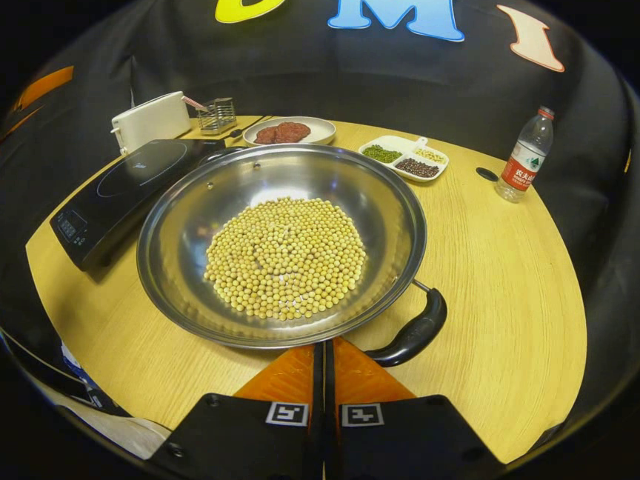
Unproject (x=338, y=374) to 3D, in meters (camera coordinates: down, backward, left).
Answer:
(0.077, -0.102, -0.009)

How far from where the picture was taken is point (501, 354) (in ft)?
0.532

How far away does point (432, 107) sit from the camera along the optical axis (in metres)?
0.488

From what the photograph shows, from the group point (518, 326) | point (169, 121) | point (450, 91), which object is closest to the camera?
point (518, 326)

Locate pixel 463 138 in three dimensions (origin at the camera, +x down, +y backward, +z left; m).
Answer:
(-0.319, -0.514, -0.392)

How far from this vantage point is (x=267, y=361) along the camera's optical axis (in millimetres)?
179

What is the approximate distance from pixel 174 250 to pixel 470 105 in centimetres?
71.4

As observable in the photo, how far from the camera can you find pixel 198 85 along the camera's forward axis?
61.6 centimetres

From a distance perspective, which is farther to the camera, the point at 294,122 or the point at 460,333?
the point at 294,122

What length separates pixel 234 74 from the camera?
0.579 metres

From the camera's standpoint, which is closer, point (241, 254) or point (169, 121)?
point (241, 254)

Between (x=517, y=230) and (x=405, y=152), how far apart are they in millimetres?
275

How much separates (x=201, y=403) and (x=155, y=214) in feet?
0.688

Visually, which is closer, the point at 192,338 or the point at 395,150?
the point at 192,338

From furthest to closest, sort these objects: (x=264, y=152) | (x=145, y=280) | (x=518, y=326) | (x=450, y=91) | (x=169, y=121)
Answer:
(x=169, y=121) → (x=450, y=91) → (x=264, y=152) → (x=518, y=326) → (x=145, y=280)

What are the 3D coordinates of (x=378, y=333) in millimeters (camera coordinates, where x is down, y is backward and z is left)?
(97, -198, -53)

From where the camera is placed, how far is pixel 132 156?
1.231 ft

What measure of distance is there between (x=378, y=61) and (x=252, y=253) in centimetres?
61.8

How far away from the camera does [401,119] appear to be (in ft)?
1.808

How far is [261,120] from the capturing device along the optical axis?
63.4cm

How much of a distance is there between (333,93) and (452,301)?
0.653 m

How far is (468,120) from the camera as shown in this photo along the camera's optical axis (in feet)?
1.539

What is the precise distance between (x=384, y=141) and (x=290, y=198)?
0.307 m
